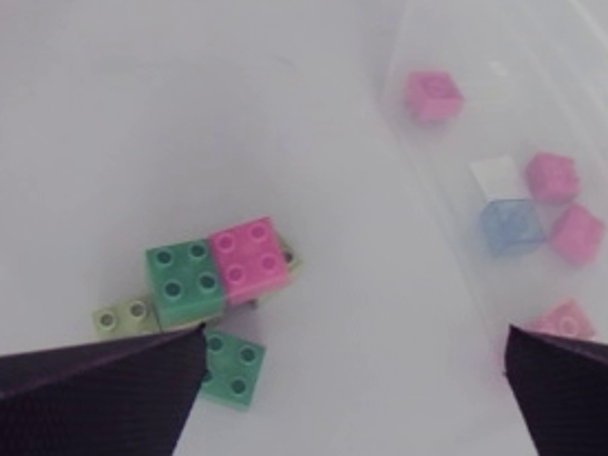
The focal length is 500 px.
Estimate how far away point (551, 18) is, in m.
0.173
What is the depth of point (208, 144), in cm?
30.1
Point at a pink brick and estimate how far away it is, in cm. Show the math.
Location: (246, 251)
Opposite edges: (239, 227), (260, 295)
Size in the image = √((260 − 239)² + (295 − 227)²) = 71 px
Actual size ≈ 3.4 cm
Distance from the camera = focal length × actual size ÷ size in the image = 500 × 3.4 ÷ 71 = 23.9 cm
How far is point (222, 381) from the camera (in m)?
0.215
